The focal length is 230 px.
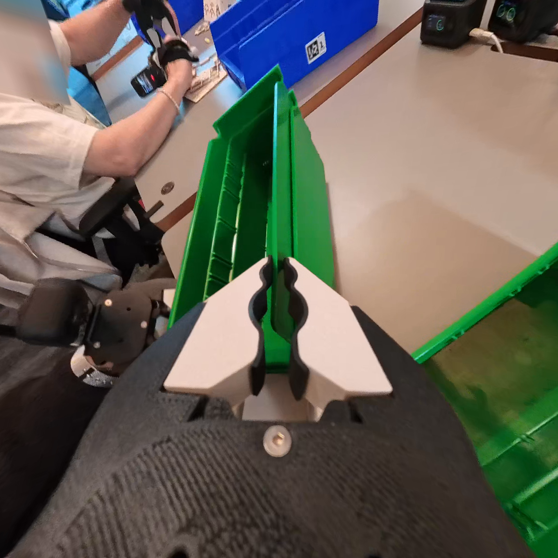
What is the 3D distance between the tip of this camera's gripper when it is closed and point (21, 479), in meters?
0.430

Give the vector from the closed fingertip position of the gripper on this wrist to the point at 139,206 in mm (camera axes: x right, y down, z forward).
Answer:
(-406, -196, 526)

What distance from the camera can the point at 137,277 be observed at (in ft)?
2.604

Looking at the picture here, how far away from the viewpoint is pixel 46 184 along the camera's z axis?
57.4 cm

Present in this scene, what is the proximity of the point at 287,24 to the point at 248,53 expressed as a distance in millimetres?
80

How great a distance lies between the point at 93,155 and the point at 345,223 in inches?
21.09

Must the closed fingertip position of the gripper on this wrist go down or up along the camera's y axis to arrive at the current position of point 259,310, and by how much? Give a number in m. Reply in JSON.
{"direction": "down", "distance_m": 0.029}

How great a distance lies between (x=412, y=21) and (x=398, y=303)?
54.7 centimetres

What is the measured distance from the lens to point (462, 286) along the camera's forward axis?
0.769ft

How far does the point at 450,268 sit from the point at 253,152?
27.7cm

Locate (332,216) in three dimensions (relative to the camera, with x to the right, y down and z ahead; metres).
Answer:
(0.074, -0.087, 0.324)

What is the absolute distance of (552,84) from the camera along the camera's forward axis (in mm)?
283

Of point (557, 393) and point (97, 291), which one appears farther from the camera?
point (97, 291)

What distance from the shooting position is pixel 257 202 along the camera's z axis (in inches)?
12.07

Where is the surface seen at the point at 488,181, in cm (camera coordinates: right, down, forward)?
(23.8, -11.1, 26.6)

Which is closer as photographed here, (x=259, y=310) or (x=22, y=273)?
(x=259, y=310)

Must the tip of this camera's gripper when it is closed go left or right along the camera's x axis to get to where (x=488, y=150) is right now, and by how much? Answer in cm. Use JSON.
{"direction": "right", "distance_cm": 25.1}

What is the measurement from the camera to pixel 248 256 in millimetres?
268

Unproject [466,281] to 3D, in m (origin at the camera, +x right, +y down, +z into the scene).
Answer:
(0.188, 0.002, 0.235)

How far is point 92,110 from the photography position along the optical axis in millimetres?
1128

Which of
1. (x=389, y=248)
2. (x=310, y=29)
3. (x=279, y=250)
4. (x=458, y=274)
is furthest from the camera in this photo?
(x=310, y=29)

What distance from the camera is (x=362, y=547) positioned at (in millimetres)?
37

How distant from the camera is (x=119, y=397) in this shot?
62 mm

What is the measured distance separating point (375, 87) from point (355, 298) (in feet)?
1.234

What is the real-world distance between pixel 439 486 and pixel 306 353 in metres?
0.040

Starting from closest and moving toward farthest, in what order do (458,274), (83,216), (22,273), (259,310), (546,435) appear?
1. (259,310)
2. (546,435)
3. (458,274)
4. (22,273)
5. (83,216)

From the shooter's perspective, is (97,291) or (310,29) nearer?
(310,29)
